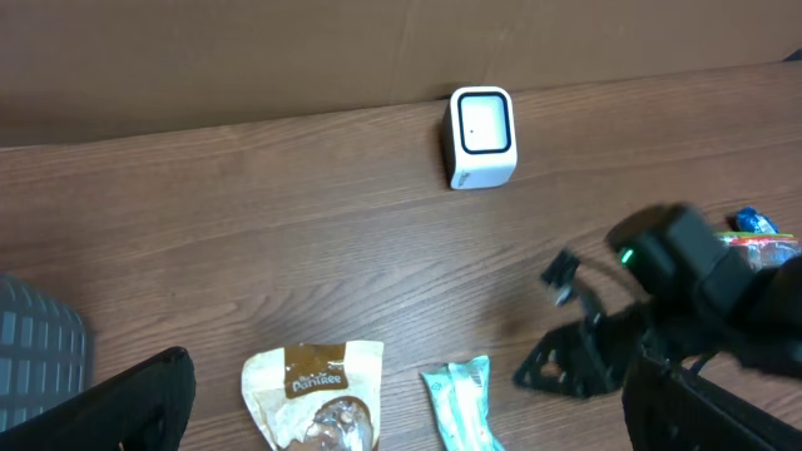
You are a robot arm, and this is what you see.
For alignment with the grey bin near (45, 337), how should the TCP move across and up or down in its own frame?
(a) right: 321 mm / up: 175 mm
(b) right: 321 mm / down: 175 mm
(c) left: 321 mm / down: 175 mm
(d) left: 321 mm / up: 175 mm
(c) left: 321 mm / down: 175 mm
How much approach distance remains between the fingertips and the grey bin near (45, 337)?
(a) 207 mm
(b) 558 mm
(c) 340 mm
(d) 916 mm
(a) 207 mm
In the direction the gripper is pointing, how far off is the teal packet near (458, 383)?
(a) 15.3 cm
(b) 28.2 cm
(b) 28.2 cm
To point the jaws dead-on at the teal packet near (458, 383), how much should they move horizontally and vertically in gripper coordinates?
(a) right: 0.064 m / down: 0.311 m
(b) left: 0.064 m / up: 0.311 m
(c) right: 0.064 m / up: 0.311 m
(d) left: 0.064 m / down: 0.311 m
(a) right: 0.064 m / down: 0.311 m
